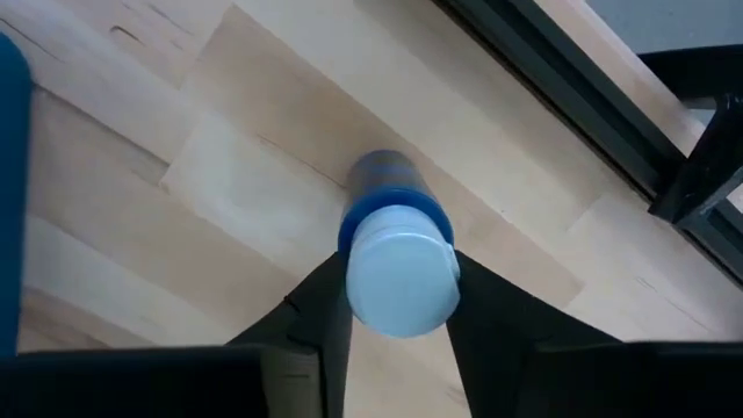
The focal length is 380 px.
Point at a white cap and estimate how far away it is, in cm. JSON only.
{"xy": [403, 267], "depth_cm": 8.5}
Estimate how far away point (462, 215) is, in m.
0.189
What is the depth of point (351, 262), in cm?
8.6
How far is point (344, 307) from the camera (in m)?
0.084
